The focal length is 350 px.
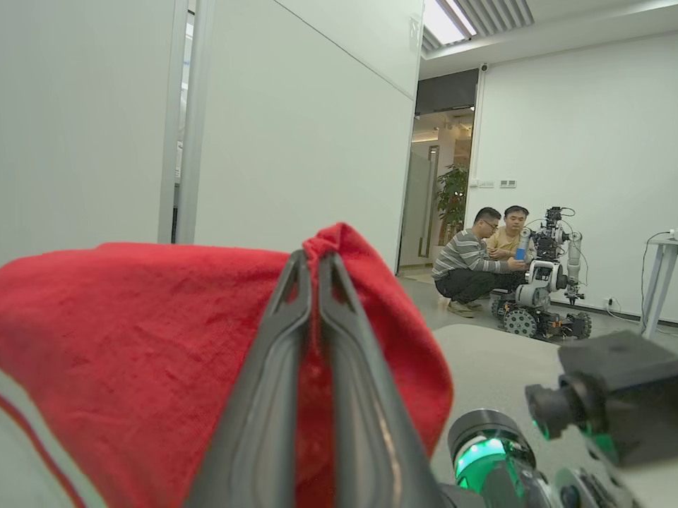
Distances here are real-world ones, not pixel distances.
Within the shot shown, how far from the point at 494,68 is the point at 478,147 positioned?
2.952ft

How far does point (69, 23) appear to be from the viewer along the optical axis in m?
0.50

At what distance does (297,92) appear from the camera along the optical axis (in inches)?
36.67

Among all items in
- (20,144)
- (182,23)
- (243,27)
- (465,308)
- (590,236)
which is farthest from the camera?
(590,236)

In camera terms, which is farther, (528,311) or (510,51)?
(510,51)

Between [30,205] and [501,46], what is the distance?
171.59 inches

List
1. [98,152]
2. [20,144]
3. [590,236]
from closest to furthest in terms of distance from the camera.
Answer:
1. [20,144]
2. [98,152]
3. [590,236]

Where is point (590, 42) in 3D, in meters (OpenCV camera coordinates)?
(2.449, -2.059, 3.435)

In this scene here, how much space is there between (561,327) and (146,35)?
269.7 cm

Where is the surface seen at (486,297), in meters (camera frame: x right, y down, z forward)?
(1.198, 0.352, 2.967)

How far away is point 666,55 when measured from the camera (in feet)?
10.37

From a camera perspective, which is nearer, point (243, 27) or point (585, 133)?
point (243, 27)

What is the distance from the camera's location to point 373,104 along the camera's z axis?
4.006ft

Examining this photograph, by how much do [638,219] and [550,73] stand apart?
66.48 inches

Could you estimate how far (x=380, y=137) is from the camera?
1283 millimetres

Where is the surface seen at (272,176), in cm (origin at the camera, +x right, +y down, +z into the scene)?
(-17.2, -20.7, 89.9)

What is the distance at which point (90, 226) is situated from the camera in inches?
22.47

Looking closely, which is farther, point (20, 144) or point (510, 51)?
point (510, 51)

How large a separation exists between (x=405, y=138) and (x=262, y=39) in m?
0.76

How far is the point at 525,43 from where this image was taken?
3558 millimetres

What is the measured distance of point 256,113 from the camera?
0.83m

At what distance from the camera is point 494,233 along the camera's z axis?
3.03m

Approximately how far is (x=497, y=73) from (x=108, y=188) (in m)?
4.49
